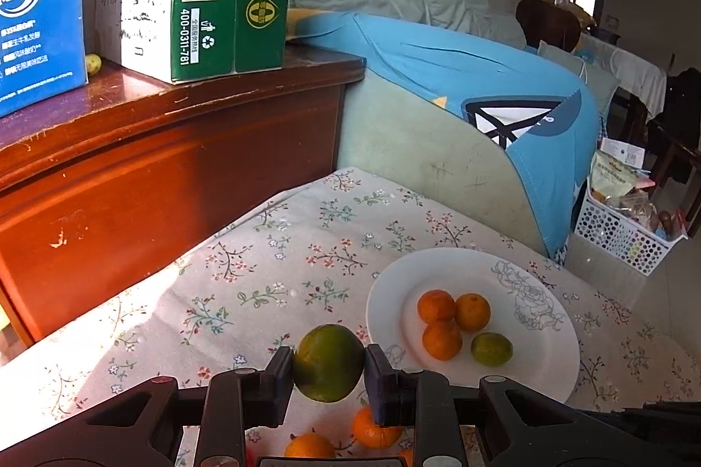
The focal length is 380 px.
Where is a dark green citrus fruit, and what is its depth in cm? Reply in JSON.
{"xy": [328, 362], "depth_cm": 14.1}
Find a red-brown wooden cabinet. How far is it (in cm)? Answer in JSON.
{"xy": [138, 177], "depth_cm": 29.1}
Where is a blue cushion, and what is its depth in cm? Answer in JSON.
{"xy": [509, 80], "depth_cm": 34.6}
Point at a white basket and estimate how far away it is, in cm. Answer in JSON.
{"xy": [621, 238], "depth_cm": 100.6}
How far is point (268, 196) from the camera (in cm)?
45.0
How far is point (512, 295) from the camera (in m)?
0.354
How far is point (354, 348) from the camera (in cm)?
14.7
